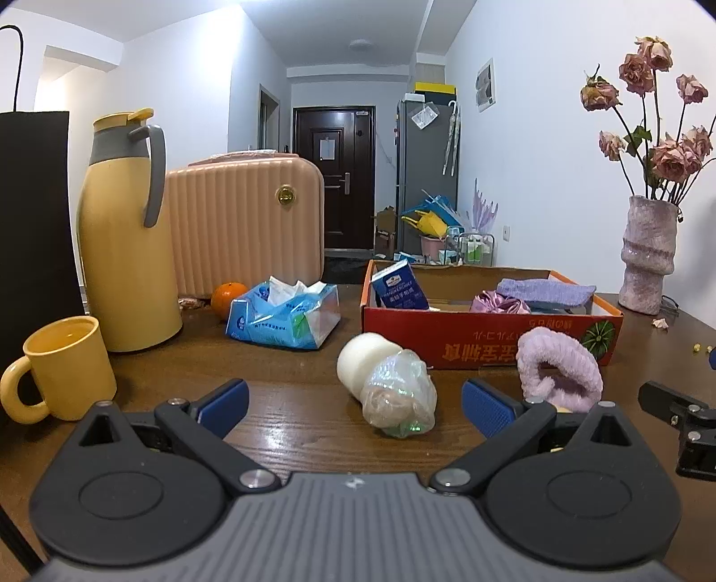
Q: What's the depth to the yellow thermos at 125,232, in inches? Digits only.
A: 12.7
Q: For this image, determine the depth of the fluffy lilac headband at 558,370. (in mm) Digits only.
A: 275
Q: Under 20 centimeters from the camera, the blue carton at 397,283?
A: No
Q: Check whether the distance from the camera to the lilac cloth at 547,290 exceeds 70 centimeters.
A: No
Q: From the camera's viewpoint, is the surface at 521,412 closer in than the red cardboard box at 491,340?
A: Yes
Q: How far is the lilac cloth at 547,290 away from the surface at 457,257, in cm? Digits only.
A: 174.7
